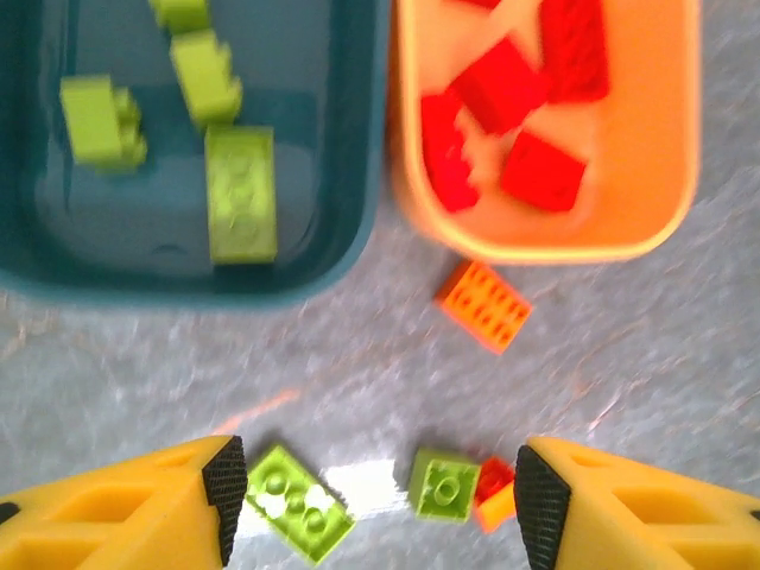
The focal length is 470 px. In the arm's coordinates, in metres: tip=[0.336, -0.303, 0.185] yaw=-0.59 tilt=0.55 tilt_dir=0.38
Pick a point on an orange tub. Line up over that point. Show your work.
Orange tub: at (637, 137)
Spot straight below the gripper: (284, 349)
Error right in the image ~ 0.203 m
Error up in the image ~ 0.119 m
Image right, in the arm's axes = (cos(yaw), sin(yaw)) = (cos(-0.59), sin(-0.59)) = (0.831, -0.556)
Image up, in the arm's axes = (-sin(yaw), cos(yaw)) = (0.556, 0.831)
Move = error right * image right + error up * image up = 0.203 * (0.831, -0.556) + 0.119 * (0.556, 0.831) = (0.235, -0.014) m
Target = tip + move = (0.336, -0.303) + (0.235, -0.014) = (0.571, -0.317) m
Distance to move = sqrt(0.235**2 + (-0.014)**2) = 0.235 m
Lined up before moving (within 0.02 m)? 0.235 >= 0.02, so no
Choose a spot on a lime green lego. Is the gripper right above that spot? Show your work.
Lime green lego: at (283, 493)
Spot straight below the gripper: (284, 349)
Error right in the image ~ -0.003 m
Error up in the image ~ -0.074 m
Image right, in the arm's axes = (cos(yaw), sin(yaw)) = (cos(-0.59), sin(-0.59)) = (0.831, -0.556)
Image up, in the arm's axes = (-sin(yaw), cos(yaw)) = (0.556, 0.831)
Move = error right * image right + error up * image up = -0.003 * (0.831, -0.556) + (-0.074) * (0.556, 0.831) = (-0.044, -0.060) m
Target = tip + move = (0.336, -0.303) + (-0.044, -0.060) = (0.292, -0.363) m
Distance to move = sqrt((-0.044)**2 + (-0.060)**2) = 0.074 m
Lined up (within 0.02 m)? 0.074 >= 0.02, so no
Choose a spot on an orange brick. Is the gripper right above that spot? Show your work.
Orange brick: at (476, 297)
Spot straight below the gripper: (284, 349)
Error right in the image ~ 0.106 m
Error up in the image ~ 0.027 m
Image right, in the arm's axes = (cos(yaw), sin(yaw)) = (cos(-0.59), sin(-0.59)) = (0.831, -0.556)
Image up, in the arm's axes = (-sin(yaw), cos(yaw)) = (0.556, 0.831)
Move = error right * image right + error up * image up = 0.106 * (0.831, -0.556) + 0.027 * (0.556, 0.831) = (0.103, -0.036) m
Target = tip + move = (0.336, -0.303) + (0.103, -0.036) = (0.439, -0.339) m
Distance to move = sqrt(0.103**2 + (-0.036)**2) = 0.109 m
Lined up (within 0.02 m)? 0.109 >= 0.02, so no
